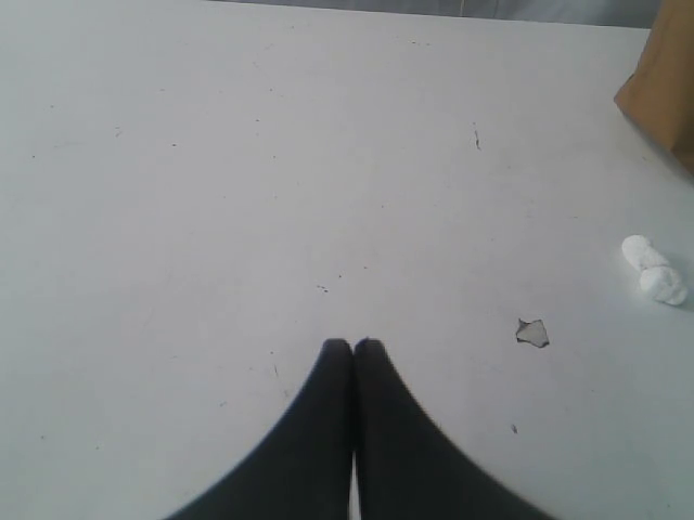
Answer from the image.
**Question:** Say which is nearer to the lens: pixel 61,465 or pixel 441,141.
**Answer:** pixel 61,465

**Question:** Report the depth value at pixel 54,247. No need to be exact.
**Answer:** about 39 centimeters

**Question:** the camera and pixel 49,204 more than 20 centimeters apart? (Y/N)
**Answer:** Y

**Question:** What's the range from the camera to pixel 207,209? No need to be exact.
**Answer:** about 42 centimeters

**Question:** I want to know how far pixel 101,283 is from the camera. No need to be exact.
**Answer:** about 37 centimeters

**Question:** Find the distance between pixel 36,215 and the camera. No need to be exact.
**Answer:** about 41 centimeters

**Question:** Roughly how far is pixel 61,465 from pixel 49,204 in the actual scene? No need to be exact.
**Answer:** about 22 centimeters

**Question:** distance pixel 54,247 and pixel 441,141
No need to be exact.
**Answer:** about 33 centimeters

